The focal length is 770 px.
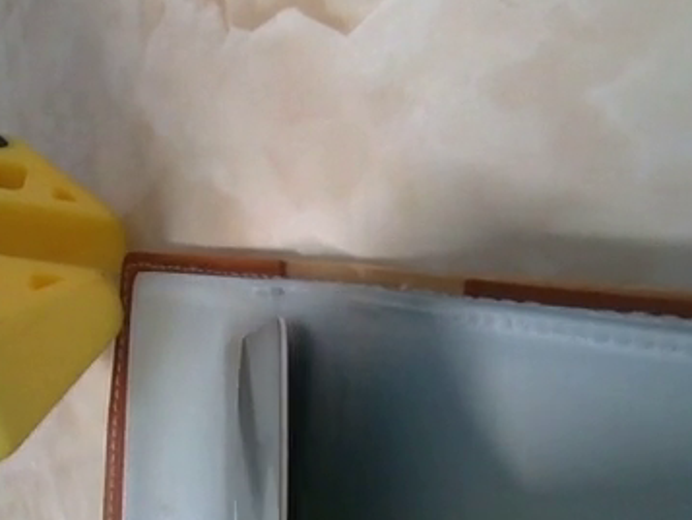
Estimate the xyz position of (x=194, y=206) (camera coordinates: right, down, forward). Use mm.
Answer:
(-31, -11, 153)

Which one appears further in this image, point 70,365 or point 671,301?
point 70,365

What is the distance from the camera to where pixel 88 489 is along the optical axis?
0.645 ft

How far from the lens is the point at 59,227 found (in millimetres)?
162

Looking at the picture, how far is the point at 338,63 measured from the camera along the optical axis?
0.121 m

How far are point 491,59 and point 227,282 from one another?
0.209ft

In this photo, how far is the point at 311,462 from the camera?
0.389 feet

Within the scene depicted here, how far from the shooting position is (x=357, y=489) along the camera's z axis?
0.360 ft

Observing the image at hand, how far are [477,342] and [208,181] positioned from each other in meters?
0.075

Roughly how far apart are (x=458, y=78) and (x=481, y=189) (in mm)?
15

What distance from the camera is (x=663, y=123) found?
3.26 inches

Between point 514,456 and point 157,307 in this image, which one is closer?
point 514,456

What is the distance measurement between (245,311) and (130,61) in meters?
0.075

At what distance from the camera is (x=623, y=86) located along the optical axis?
0.283 feet

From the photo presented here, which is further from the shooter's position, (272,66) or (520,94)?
(272,66)

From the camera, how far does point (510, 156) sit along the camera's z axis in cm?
9.7

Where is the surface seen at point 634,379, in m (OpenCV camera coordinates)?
(0.029, 0.012, 0.078)

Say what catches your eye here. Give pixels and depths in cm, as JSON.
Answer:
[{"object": "grey credit card", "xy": [262, 423], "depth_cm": 11.9}]
